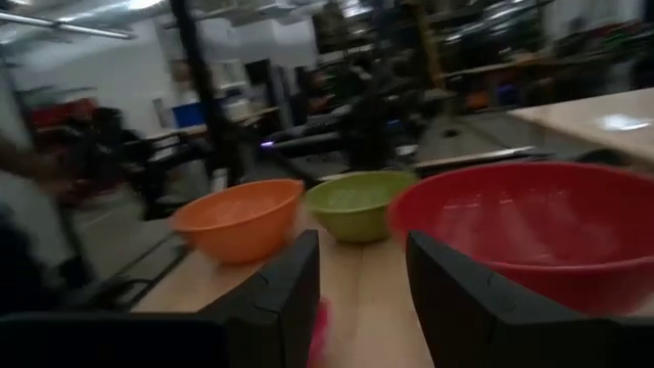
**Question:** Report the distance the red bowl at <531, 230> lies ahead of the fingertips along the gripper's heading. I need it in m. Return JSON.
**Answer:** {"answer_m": 0.253}

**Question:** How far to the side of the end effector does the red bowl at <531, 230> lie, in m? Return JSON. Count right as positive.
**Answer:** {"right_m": 0.232}

